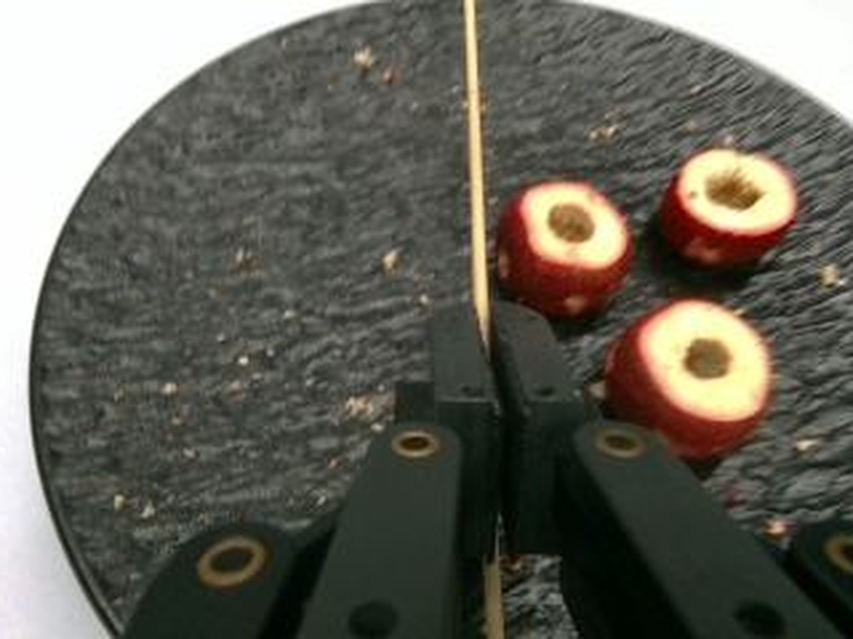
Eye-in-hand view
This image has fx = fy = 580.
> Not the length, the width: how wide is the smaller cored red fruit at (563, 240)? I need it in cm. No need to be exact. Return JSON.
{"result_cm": 3}
